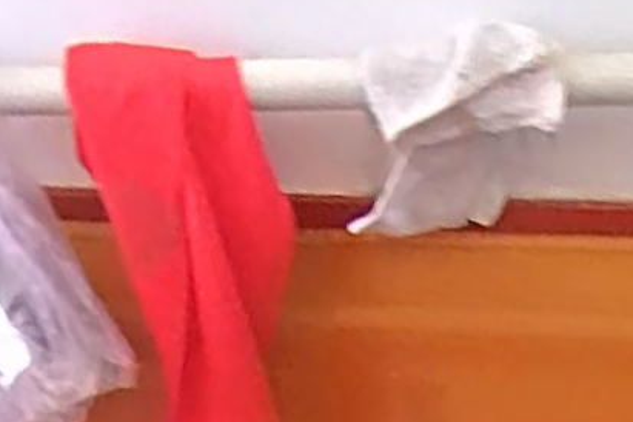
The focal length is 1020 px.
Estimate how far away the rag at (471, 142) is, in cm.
64.6
